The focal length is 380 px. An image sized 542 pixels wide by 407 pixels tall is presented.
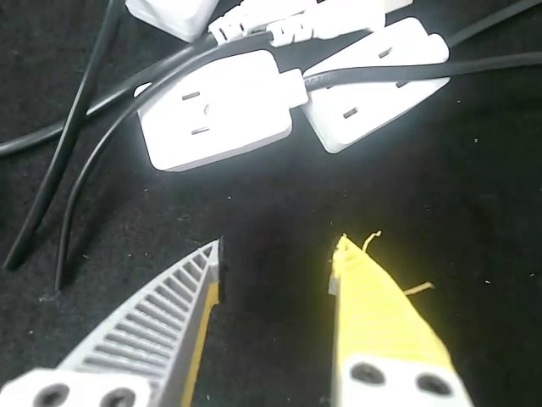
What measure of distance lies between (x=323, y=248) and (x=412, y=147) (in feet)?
0.180

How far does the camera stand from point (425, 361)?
3.08 inches

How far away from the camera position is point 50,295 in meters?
0.149

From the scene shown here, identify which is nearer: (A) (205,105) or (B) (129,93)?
(A) (205,105)

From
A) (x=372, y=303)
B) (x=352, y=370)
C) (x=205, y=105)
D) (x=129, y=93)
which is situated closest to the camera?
(x=352, y=370)

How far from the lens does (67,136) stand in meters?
0.135

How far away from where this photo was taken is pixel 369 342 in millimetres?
86

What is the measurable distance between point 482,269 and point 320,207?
6.9cm

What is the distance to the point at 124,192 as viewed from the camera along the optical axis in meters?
0.152

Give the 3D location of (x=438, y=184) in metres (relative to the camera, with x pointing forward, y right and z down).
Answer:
(0.156, 0.072, -0.005)

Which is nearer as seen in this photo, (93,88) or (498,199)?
(93,88)

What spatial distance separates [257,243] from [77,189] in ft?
0.229

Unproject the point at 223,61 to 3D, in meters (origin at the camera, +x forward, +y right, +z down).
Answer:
(0.131, -0.013, -0.046)

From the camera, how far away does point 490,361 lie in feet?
0.500

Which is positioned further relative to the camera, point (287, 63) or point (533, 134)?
point (533, 134)

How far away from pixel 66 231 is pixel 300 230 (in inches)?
3.53

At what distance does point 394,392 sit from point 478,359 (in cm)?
10.7

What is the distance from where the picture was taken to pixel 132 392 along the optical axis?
0.069m

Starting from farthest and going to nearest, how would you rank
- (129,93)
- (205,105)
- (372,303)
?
(129,93) → (205,105) → (372,303)

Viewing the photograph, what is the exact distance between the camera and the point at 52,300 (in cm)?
14.9

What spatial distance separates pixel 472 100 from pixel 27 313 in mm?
196

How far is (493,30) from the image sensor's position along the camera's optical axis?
16.2 cm

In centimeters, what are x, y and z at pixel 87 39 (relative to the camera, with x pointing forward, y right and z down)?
(15.6, -7.0, -6.4)
